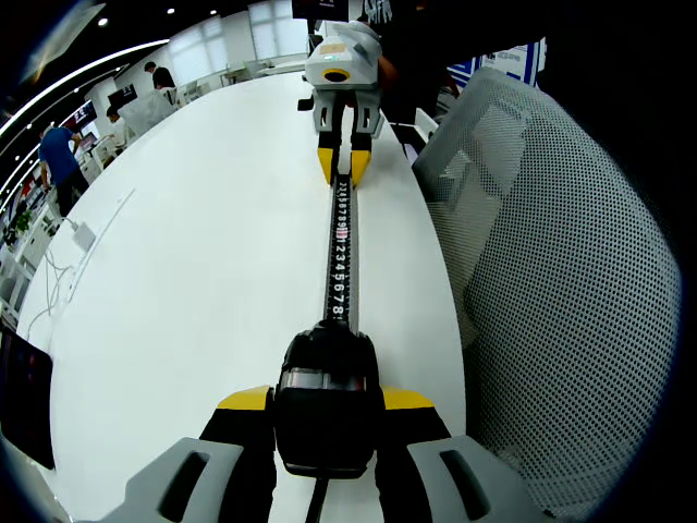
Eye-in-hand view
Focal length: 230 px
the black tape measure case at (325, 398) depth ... 78mm
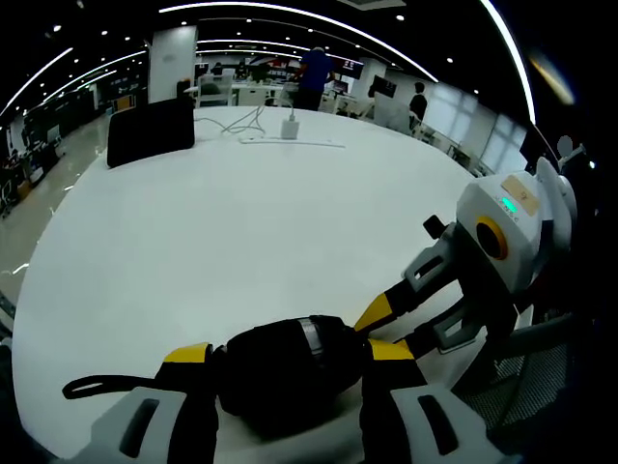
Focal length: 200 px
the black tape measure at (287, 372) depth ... 72mm
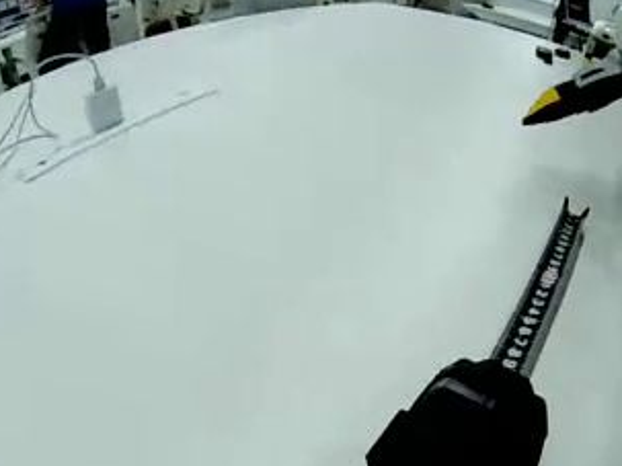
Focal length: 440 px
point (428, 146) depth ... 447mm
